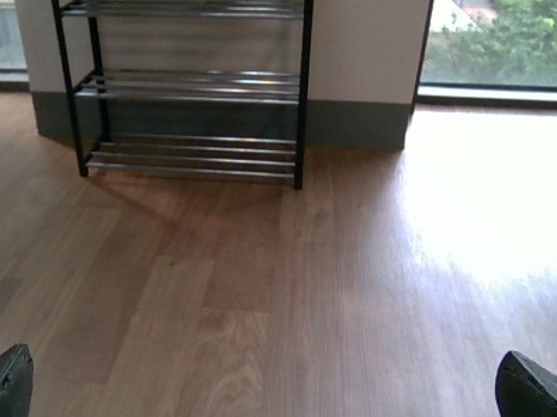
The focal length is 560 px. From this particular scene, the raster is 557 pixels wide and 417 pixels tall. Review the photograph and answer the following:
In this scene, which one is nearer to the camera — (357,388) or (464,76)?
(357,388)

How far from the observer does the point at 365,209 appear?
1.19 metres

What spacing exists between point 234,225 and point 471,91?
0.90 metres

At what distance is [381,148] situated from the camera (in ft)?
4.66

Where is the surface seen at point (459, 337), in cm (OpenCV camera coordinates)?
(27.1, 19.6, 86.5)

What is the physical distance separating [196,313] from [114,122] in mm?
687

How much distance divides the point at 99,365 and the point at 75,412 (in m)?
0.08

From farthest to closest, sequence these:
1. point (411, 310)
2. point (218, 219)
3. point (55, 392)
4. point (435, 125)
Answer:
1. point (435, 125)
2. point (218, 219)
3. point (411, 310)
4. point (55, 392)

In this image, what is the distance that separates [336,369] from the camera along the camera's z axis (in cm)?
79.3

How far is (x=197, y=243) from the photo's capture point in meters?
1.05

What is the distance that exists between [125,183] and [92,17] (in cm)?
38.6

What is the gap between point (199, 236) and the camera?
1.07 metres

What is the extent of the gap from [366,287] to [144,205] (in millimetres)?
492

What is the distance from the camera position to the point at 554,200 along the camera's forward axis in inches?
49.21

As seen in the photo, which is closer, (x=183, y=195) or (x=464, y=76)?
(x=183, y=195)

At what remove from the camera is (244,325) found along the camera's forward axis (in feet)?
2.84

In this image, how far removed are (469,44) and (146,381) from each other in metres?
1.32

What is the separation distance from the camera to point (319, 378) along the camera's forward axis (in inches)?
30.61

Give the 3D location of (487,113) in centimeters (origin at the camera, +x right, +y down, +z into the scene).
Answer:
(59.1, -27.0, 167.9)

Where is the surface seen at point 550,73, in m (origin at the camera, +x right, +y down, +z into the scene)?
(0.753, -0.374, 1.661)

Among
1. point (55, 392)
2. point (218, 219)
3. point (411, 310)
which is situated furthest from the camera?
point (218, 219)

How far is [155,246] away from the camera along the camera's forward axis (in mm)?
1035

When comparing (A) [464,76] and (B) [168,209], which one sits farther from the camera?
(A) [464,76]
